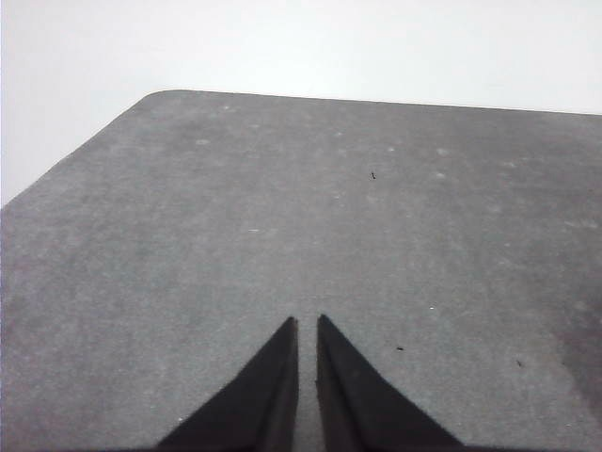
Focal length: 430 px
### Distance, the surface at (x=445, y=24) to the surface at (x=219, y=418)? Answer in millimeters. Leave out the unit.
697

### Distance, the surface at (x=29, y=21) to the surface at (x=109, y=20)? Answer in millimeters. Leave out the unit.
122

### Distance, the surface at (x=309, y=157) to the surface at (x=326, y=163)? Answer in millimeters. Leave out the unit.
26

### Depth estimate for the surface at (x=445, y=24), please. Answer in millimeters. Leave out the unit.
643

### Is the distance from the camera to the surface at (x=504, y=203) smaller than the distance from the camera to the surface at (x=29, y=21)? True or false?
True.

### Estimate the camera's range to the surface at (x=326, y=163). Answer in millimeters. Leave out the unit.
500

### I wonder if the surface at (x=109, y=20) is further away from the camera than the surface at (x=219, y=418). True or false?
True.

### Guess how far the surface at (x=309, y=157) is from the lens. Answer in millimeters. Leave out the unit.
513

